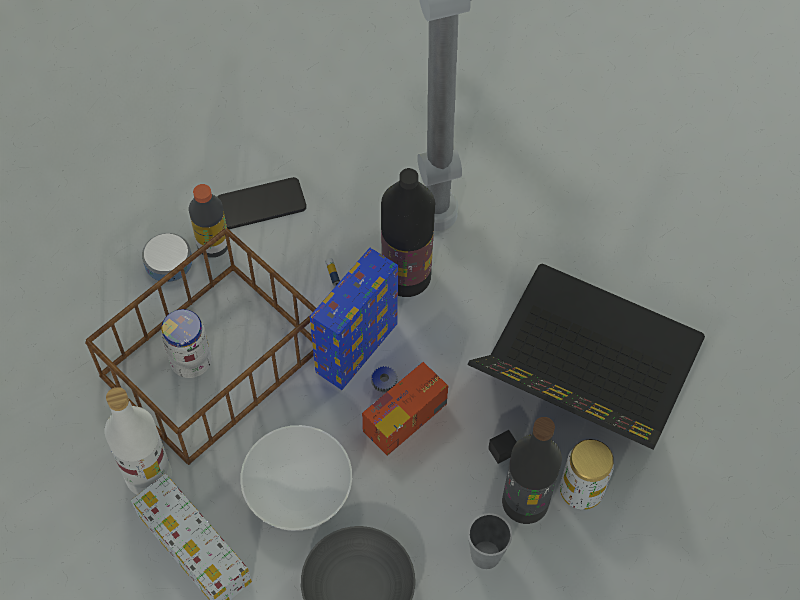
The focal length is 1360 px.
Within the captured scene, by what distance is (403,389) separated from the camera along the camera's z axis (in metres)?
2.208

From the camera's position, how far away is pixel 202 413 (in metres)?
2.124

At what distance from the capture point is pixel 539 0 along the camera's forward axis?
271.2 centimetres

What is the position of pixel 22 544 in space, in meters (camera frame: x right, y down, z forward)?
(-0.600, 0.388, 2.154)

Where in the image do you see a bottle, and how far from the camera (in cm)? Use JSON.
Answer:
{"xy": [408, 231], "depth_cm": 218.9}

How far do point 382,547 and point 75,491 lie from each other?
0.509 metres

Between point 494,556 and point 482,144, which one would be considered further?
point 482,144

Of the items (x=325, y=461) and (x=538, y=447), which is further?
(x=325, y=461)

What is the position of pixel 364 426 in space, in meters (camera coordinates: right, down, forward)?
(-0.058, 0.208, 2.227)

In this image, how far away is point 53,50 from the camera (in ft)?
8.660

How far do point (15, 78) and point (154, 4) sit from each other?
0.313 metres

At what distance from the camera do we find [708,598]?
2121 mm

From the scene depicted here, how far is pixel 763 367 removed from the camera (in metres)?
2.318

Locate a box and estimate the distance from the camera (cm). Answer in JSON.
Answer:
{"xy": [405, 408], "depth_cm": 219.1}

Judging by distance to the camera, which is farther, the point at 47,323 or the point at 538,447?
the point at 47,323

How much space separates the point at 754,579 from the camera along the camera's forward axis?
213.6 cm

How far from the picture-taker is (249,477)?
2172 millimetres

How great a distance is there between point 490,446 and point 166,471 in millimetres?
526

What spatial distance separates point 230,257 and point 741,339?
89.8 cm
